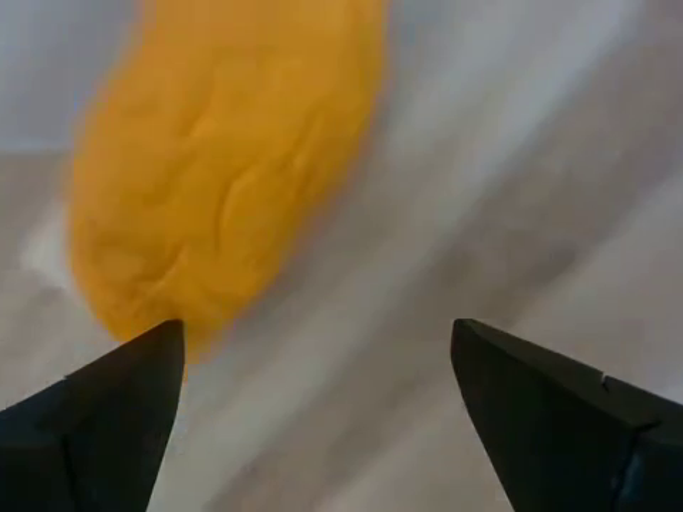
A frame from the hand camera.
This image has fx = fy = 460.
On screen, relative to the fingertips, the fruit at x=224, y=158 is higher.
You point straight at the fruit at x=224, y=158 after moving 24mm left and 40mm up.
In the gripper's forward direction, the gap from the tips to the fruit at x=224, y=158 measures 17mm.
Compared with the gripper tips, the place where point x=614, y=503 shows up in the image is lower.
